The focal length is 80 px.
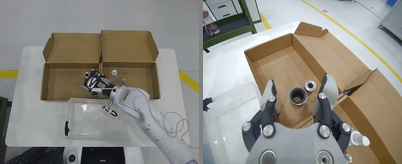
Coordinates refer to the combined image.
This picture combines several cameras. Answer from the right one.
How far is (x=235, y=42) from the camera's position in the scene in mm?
363

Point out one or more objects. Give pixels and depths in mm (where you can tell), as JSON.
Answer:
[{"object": "silver bushing", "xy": [310, 85], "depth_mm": 261}, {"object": "black ring", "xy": [297, 97]}]

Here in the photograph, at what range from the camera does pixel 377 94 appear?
297mm

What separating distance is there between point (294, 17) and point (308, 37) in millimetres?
1774

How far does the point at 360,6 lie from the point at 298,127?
4447 mm

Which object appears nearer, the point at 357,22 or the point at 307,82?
the point at 307,82

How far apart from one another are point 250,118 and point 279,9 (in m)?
2.517

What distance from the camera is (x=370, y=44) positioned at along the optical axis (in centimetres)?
149.1

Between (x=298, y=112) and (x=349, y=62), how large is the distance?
0.347m

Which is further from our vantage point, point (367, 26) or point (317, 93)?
point (367, 26)

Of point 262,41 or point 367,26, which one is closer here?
point 262,41

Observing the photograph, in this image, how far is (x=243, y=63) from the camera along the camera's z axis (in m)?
0.321

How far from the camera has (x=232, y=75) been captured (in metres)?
0.296

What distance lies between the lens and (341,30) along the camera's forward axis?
155.9 centimetres

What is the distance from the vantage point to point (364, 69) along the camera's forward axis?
361 millimetres

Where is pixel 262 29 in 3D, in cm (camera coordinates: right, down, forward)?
(-76.9, -100.9, 132.3)

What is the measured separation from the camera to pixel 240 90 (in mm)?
198

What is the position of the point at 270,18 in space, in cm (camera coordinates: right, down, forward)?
(-71.1, -138.4, 150.1)
